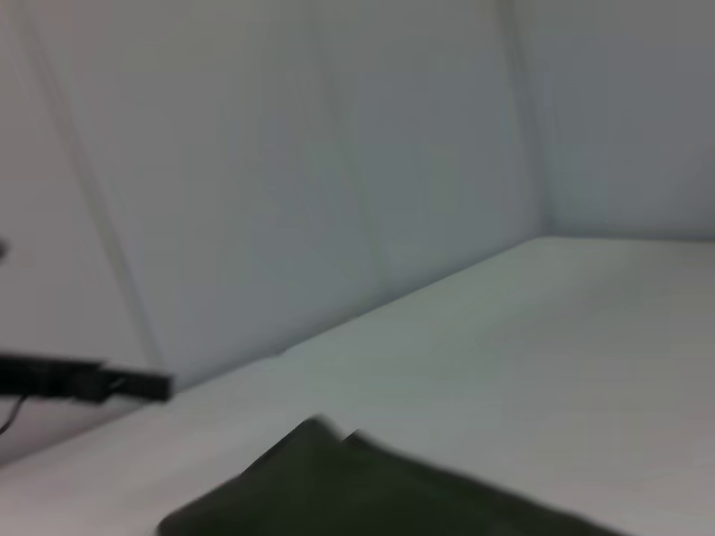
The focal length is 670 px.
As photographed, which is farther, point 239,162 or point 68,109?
point 239,162

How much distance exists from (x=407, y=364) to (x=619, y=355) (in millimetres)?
241

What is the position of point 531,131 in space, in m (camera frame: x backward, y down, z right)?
(-1.204, -0.245, 0.296)

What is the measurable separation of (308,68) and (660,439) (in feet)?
2.21

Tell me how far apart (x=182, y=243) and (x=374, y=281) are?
31.7 centimetres

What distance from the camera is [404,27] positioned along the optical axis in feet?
3.42

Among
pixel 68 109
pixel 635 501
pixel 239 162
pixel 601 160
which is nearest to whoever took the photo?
pixel 635 501

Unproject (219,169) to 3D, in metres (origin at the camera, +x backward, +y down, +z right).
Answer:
(-0.916, -0.136, -0.195)

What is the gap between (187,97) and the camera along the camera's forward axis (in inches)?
34.60

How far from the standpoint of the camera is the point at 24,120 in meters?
0.78

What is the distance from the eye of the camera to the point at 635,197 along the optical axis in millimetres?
1087

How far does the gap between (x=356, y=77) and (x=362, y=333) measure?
0.38 m

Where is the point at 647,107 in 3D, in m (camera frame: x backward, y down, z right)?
(-1.009, -0.239, 0.419)

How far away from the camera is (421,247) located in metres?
1.12

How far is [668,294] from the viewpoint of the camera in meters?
0.84

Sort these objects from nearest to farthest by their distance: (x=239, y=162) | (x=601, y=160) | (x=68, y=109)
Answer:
(x=68, y=109) < (x=239, y=162) < (x=601, y=160)

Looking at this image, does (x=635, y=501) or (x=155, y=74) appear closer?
(x=635, y=501)

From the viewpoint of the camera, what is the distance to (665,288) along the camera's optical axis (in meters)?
0.87

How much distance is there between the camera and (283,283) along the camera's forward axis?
3.250 ft

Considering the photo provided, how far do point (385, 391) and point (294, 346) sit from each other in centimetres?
25.0

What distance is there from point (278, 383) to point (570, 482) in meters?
0.43

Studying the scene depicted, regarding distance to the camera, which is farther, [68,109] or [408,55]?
[408,55]

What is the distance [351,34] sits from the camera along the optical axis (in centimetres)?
99.6
